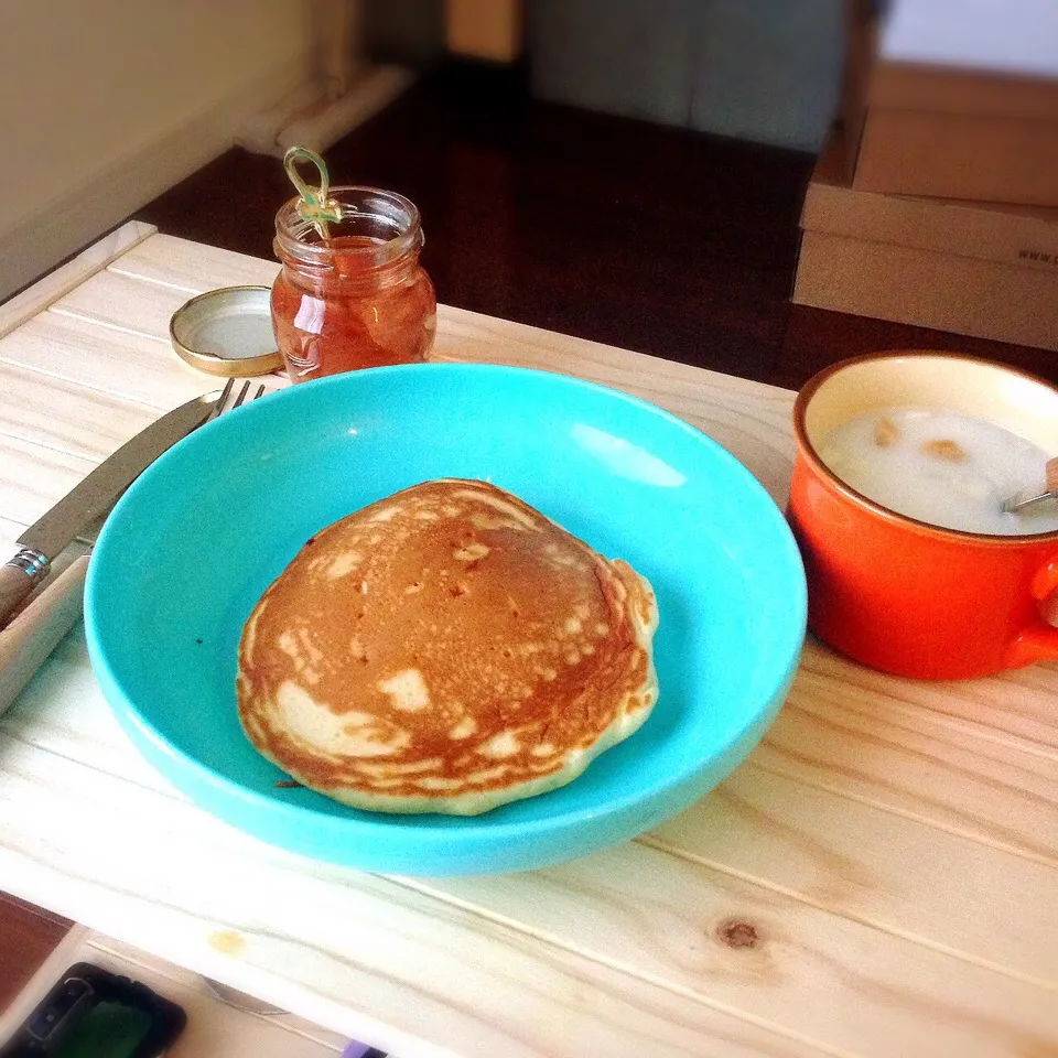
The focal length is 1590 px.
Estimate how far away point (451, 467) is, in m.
0.552
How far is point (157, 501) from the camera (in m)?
0.504
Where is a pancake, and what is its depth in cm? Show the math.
Position in the image: (445, 655)
Edge pixels: (237, 681), (654, 628)
Apparent size = √((654 - 237)² + (681 - 628)²) = 420 px
True size ≈ 12.3 cm
Depth = focal length × true size / apparent size = 1590 × 12.3 / 420 = 46.6 cm
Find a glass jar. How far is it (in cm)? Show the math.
Position in the image: (352, 285)
Edge pixels: (332, 374), (376, 189)
Apparent size = √((376 - 332)² + (374 - 189)²) = 190 px
True size ≈ 7.0 cm
Depth = focal length × true size / apparent size = 1590 × 7.0 / 190 = 58.6 cm
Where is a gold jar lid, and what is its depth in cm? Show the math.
Position in the image: (227, 332)
Edge pixels: (169, 325), (274, 337)
Apparent size = √((274 - 169)² + (337 - 325)²) = 106 px
True size ≈ 4.3 cm
Depth = focal length × true size / apparent size = 1590 × 4.3 / 106 = 64.5 cm
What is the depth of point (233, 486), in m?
0.526
